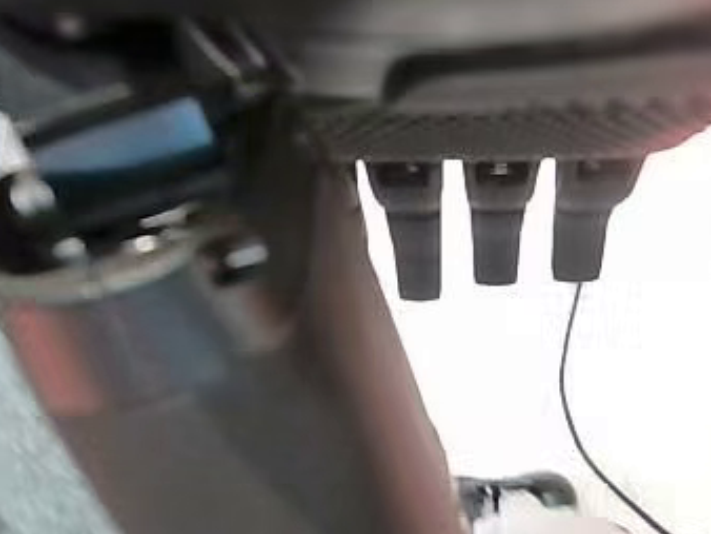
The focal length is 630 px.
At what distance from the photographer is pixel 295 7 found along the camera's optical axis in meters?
0.051

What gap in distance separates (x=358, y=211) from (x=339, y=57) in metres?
0.025

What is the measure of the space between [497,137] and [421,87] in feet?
0.067

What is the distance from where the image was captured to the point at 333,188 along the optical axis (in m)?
0.067

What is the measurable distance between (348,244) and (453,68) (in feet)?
0.071

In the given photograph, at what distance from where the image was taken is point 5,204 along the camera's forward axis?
0.189ft

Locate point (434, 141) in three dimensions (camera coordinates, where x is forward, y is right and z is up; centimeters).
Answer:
(7.5, 0.9, 1.4)

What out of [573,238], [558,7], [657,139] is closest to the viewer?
[558,7]

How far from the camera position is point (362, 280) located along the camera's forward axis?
0.226 feet

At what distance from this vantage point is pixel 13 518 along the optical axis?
1.931 ft

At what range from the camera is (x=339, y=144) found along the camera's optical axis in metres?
0.071

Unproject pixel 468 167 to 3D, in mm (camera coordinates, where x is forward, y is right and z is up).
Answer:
(132, 23, 20)

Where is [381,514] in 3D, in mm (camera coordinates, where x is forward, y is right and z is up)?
(66, 3, -27)

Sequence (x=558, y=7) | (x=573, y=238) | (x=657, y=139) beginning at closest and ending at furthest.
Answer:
(x=558, y=7)
(x=657, y=139)
(x=573, y=238)

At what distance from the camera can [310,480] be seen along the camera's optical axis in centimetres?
6.2

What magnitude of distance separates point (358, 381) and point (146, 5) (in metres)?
0.037

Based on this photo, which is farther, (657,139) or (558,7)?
(657,139)

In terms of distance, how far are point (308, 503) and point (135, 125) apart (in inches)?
1.49

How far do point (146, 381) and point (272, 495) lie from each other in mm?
17

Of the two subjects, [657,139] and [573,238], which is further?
[573,238]

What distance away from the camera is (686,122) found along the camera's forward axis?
0.065m

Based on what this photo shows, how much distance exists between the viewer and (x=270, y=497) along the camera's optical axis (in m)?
0.061

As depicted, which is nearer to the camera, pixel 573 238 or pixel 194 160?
pixel 194 160
